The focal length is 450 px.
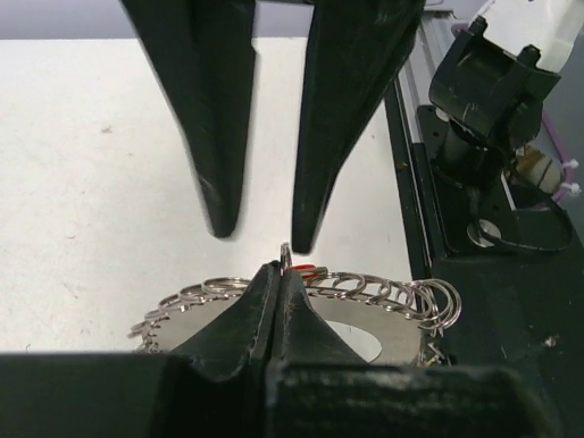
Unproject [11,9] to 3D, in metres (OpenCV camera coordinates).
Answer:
(-0.398, -0.298, 0.636)

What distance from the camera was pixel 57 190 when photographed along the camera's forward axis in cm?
45.3

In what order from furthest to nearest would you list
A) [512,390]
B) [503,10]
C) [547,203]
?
[547,203]
[503,10]
[512,390]

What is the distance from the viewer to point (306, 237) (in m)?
0.132

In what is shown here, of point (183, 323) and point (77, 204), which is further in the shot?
point (77, 204)

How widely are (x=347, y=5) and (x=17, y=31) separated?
2.447 ft

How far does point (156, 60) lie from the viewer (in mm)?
102

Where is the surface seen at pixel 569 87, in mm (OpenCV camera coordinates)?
(341, -161, 541)

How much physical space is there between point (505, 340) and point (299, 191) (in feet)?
1.001

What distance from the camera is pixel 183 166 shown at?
0.470 m

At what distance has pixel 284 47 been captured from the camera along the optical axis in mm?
595

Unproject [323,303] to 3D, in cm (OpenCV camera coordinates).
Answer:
(1.2, 3.2, 16.7)

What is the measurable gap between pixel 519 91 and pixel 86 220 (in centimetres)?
39.0

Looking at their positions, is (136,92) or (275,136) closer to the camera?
(275,136)

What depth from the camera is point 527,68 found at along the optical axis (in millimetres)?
310

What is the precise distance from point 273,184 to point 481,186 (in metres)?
0.204

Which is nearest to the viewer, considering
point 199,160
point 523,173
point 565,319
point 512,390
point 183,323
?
point 512,390

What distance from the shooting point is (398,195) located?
443 millimetres

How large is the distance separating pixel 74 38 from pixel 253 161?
1.307 feet

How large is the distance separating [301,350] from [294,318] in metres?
0.017

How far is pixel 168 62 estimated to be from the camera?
10.2 centimetres

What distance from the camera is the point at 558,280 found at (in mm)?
382

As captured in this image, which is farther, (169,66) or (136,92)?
(136,92)
